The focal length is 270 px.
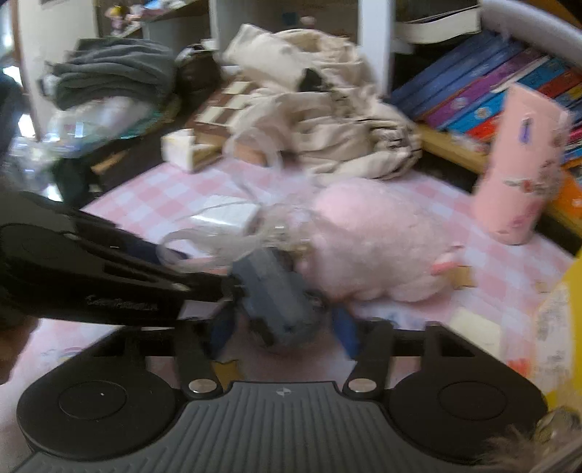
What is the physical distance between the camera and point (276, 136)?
0.30m

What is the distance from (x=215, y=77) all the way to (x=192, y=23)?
2.164 feet

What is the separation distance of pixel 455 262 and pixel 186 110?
1.456 ft

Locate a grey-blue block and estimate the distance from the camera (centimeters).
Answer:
(273, 295), 12.6 centimeters

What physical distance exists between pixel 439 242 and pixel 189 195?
25.7cm

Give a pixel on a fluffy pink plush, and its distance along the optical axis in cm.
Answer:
(378,240), 14.9 cm

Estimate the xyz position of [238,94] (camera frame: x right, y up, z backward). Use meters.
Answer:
(-0.063, 0.217, -0.353)

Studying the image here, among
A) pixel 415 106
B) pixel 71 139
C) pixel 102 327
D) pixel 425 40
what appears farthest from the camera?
pixel 415 106

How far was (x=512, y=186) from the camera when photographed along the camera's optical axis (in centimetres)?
19.3

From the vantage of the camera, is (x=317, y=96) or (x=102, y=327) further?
(x=317, y=96)

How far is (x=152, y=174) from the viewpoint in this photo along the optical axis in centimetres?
34.3

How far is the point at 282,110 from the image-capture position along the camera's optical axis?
27.4cm

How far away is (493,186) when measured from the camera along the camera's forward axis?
21.6cm

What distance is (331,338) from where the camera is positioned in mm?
168

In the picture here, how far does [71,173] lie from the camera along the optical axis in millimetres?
337

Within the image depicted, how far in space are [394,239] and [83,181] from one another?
0.45 meters

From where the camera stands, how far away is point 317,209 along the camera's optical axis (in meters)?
0.17

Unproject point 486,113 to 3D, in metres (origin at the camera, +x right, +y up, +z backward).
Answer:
(0.299, 0.188, -0.280)

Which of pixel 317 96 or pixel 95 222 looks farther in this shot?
pixel 317 96
